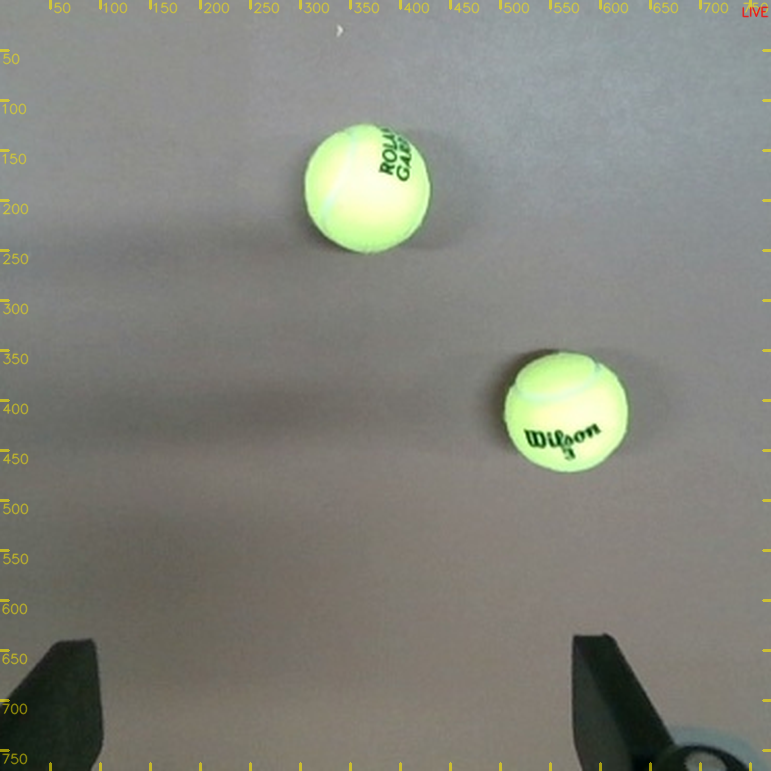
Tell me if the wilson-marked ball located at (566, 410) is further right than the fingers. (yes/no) yes
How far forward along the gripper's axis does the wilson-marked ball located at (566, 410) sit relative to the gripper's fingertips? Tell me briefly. 26.9 centimeters ahead.
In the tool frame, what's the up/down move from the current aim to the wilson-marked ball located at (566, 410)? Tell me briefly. About 0.1 centimeters up.
